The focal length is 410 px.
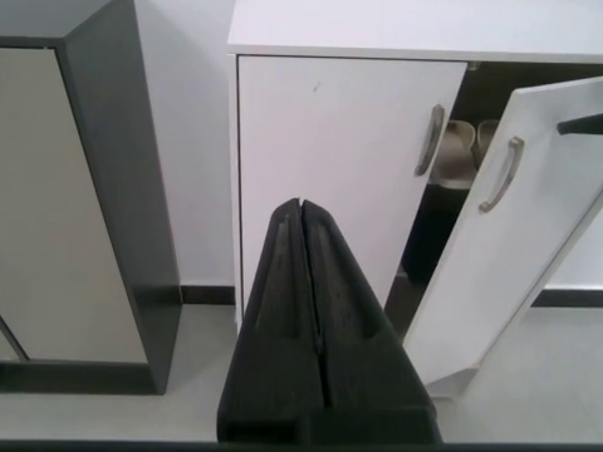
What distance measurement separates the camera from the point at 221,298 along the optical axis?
1223 mm

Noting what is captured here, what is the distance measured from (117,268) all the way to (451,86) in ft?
1.91

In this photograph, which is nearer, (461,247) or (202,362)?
(461,247)

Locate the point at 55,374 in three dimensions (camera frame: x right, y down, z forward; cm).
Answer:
(-60.1, 36.4, 95.9)

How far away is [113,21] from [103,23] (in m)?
0.04

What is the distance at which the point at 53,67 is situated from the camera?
0.47 metres

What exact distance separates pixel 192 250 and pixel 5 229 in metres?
0.52

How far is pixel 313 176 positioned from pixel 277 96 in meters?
0.13

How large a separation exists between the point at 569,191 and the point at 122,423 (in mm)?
1031

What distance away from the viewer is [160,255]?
946mm

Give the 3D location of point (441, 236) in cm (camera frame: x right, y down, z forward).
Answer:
(22.8, 1.8, 71.1)

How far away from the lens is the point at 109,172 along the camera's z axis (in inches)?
24.01

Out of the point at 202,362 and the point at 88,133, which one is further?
the point at 202,362

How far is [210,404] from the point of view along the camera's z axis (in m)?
1.02

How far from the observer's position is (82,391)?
99.4 cm

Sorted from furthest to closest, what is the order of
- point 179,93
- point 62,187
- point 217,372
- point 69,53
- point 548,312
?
1. point 548,312
2. point 217,372
3. point 179,93
4. point 62,187
5. point 69,53

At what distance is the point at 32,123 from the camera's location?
51.0 centimetres

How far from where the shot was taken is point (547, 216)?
0.65 meters

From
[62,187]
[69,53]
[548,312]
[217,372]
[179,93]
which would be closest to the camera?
[69,53]

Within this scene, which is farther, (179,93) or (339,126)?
(179,93)

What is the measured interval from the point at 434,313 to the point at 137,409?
752mm

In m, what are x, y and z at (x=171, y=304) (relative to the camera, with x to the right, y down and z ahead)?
(-0.346, 0.208, 1.069)

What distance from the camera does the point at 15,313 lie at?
2.512 ft
